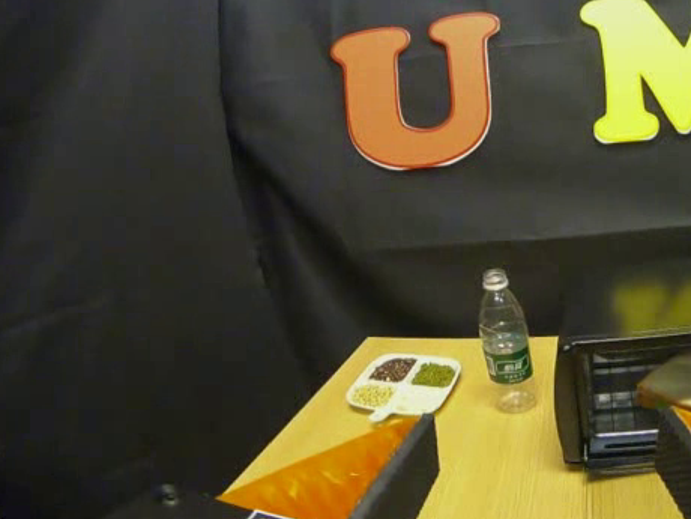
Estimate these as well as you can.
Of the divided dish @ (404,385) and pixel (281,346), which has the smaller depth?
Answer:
The divided dish @ (404,385).
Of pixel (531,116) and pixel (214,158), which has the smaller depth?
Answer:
Pixel (531,116).
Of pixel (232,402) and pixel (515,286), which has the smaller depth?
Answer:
Pixel (515,286).
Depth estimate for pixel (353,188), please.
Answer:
Approximately 910 mm.
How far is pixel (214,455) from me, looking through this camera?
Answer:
915 mm from the camera.
